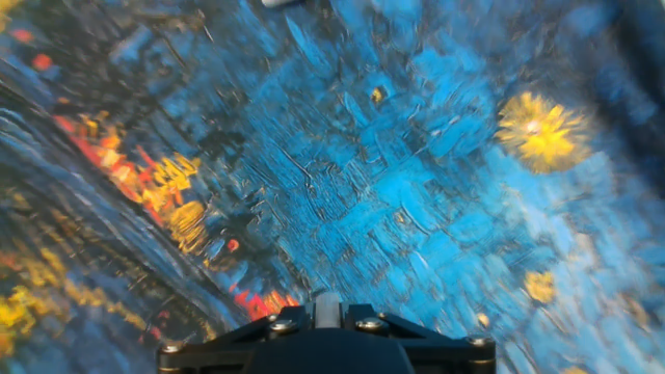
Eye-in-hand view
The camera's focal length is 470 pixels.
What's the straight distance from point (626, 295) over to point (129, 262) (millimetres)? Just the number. 366
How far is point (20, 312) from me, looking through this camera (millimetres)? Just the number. 360
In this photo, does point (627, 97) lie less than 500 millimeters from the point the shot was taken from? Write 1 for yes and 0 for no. 1
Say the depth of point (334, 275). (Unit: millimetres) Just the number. 348
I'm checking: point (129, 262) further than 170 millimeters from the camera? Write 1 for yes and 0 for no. 1
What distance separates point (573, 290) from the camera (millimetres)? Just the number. 343
